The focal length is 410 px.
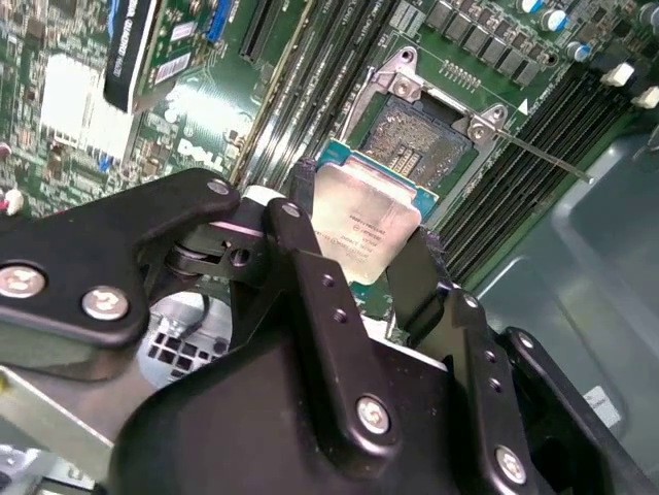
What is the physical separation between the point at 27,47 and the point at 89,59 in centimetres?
3.1

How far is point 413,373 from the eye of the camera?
0.280ft

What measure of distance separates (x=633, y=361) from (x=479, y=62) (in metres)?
0.147

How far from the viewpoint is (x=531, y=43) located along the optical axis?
190 mm

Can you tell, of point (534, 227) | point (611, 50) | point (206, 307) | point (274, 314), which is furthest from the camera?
point (206, 307)

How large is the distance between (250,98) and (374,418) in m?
0.186

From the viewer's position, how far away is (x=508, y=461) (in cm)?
6.6

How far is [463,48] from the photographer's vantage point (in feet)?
0.633

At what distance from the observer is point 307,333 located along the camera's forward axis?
0.073 meters

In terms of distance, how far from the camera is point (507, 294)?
0.244m

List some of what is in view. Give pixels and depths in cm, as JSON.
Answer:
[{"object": "open socket", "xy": [424, 139], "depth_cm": 21.6}]

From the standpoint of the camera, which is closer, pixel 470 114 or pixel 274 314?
pixel 274 314

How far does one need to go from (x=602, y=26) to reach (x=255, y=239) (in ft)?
0.636

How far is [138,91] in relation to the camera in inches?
5.65

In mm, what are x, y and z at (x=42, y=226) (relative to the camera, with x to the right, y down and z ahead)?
(-48, -3, 68)

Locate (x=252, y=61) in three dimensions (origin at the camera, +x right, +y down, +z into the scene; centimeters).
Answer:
(-3.6, -8.9, 19.7)

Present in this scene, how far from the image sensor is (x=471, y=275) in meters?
0.262

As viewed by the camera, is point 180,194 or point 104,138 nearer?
point 180,194
